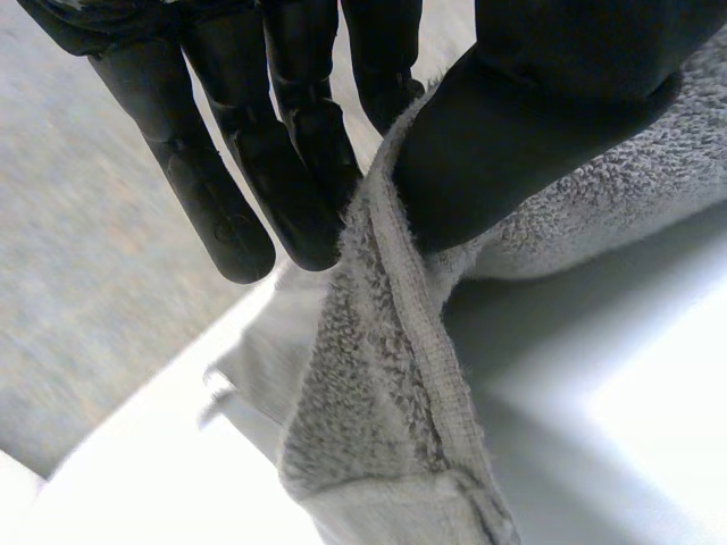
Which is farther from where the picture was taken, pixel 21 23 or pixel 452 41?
pixel 452 41

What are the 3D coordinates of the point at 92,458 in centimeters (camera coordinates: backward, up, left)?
(-50.3, -20.8, 31.0)

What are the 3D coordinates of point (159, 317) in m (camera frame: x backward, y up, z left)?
(-0.551, -0.051, 0.254)

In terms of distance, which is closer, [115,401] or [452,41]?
[115,401]

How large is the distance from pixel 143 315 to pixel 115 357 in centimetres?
6.0

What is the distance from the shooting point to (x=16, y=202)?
48.2 centimetres

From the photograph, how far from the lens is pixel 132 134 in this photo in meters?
0.517

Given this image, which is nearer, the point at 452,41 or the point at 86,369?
the point at 86,369

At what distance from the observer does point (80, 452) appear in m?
0.531

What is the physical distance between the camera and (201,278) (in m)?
0.564

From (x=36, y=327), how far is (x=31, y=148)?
200mm

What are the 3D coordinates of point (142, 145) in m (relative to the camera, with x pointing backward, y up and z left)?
(-0.522, 0.154, 0.261)

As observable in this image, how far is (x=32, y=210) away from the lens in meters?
0.488

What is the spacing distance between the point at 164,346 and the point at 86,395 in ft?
0.334

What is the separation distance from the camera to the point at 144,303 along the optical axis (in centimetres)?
54.2

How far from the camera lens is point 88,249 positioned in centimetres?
51.3

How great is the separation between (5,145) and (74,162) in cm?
6.4

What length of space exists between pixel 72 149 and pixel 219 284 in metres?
0.223

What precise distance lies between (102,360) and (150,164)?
9.55 inches

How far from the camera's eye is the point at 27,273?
1.619ft

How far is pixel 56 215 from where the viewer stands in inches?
19.57
